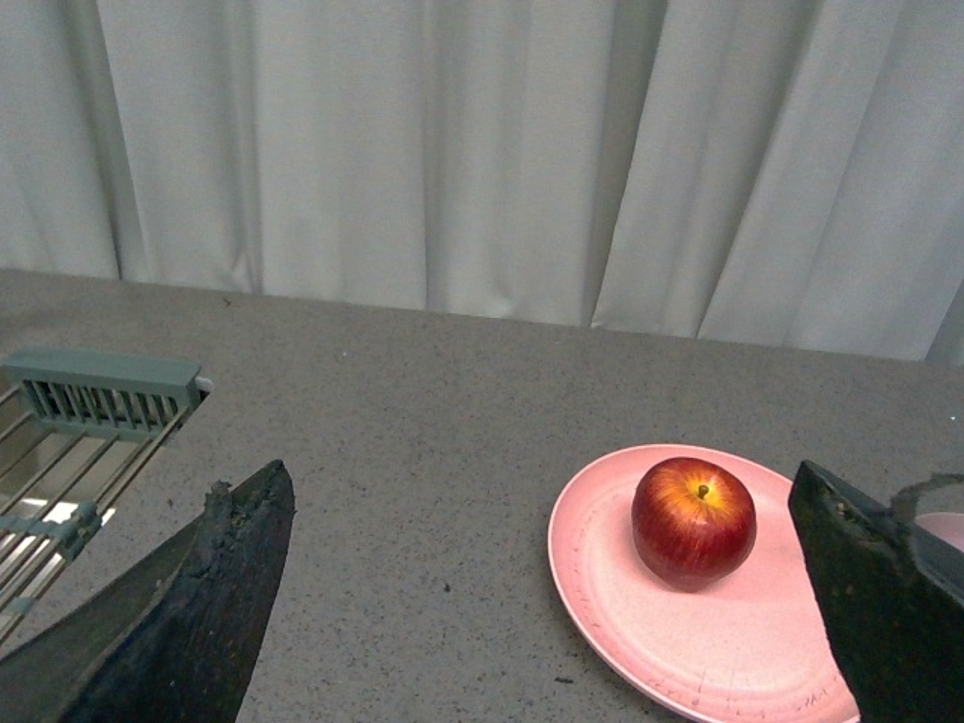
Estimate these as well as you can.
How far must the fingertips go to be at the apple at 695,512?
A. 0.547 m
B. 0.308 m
B
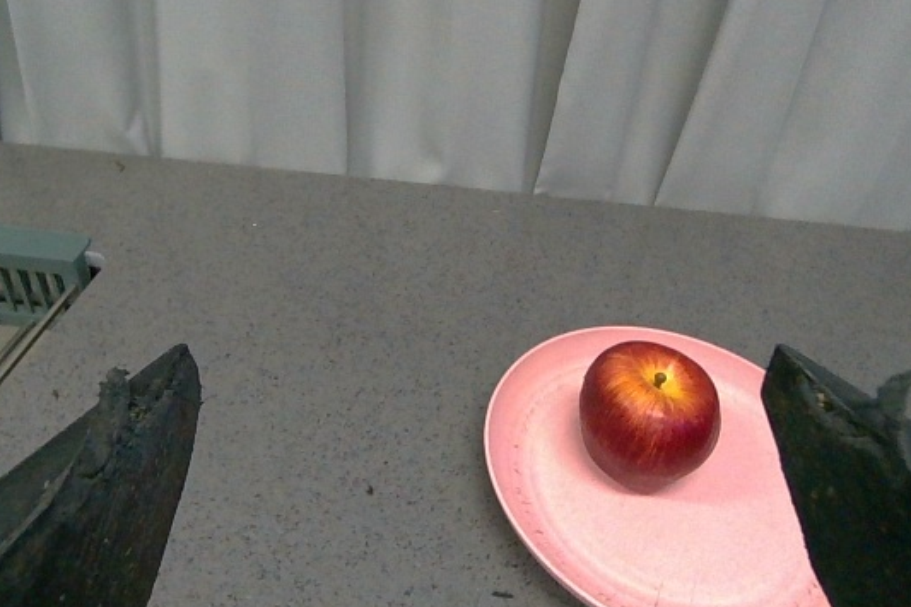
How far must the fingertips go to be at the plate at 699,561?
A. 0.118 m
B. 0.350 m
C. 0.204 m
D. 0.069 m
B
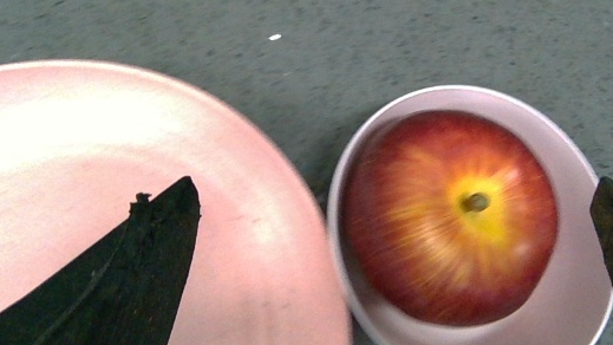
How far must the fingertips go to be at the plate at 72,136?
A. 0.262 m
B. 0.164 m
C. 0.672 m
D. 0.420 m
B
